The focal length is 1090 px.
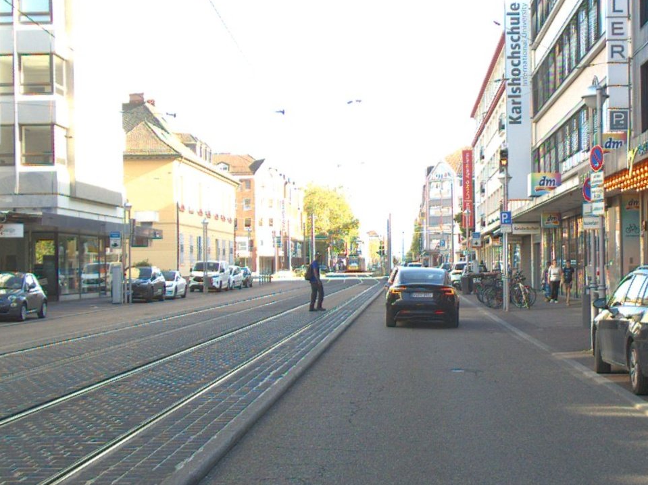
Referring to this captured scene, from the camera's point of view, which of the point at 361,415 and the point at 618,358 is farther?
the point at 618,358

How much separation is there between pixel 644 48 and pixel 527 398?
18.8 metres

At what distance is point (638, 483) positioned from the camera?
7.48 m

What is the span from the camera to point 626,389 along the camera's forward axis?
42.5 feet

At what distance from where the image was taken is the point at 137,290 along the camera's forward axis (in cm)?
5240

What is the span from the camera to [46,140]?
5890 centimetres

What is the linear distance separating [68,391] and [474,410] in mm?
5012

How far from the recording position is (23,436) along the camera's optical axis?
9819 millimetres

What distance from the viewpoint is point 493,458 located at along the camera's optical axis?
28.4 feet

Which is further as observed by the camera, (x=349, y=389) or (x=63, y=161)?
(x=63, y=161)

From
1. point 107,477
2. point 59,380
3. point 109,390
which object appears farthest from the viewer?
point 59,380

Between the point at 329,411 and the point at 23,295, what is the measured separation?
26.0m

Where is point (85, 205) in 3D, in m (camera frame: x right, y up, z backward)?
(-12.17, 1.79, -57.52)

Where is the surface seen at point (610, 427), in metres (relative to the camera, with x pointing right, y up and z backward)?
(2.73, -1.69, -10.20)

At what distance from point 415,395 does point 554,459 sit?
423cm

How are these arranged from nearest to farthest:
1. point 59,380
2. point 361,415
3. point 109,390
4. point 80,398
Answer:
point 361,415 < point 80,398 < point 109,390 < point 59,380

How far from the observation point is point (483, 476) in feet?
26.0

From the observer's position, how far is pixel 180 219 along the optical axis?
79.2 m

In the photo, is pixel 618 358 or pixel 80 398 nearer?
pixel 80 398

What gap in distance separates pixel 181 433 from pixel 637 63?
923 inches

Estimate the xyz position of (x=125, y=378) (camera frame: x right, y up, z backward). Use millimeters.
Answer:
(-2629, -1728, -14854)

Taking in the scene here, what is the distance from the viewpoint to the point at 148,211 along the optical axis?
7824 centimetres

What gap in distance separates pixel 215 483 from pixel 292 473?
0.65 m
